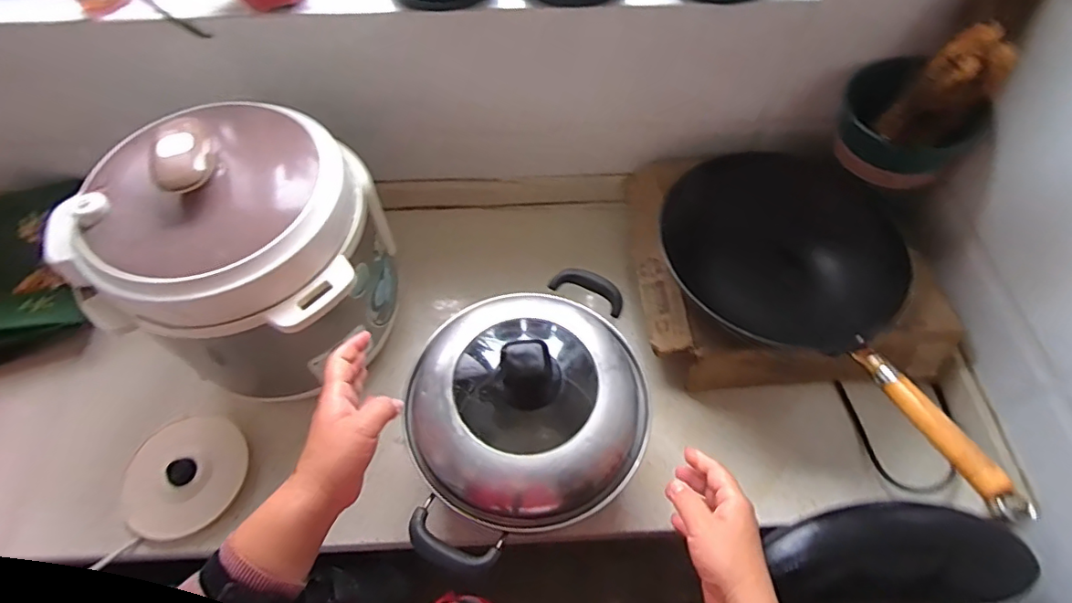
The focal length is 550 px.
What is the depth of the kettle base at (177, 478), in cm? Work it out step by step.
Edge pixels: (124, 477), (246, 477)
Physical span ≈ 16.1 cm
Span in the image = 246 − 124 = 122 px
Distance = focal length × physical span / span in the image = 550 × 16.1 / 122 = 72.6 cm
